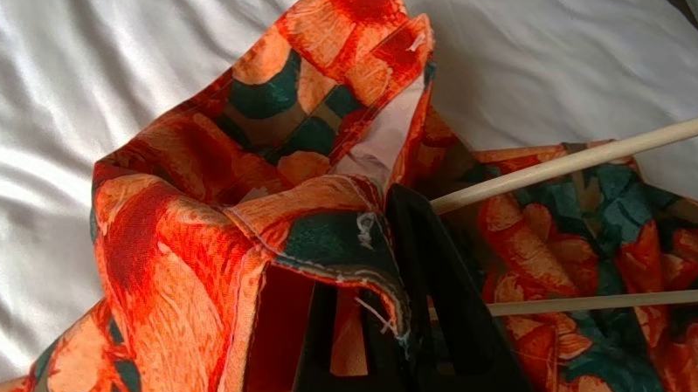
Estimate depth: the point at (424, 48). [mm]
365 millimetres
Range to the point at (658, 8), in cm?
52.4 centimetres
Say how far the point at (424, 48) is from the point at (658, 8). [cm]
28.9 centimetres
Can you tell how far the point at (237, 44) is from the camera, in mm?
422 millimetres
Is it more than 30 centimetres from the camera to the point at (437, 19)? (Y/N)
Y
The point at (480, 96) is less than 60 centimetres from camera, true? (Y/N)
Y
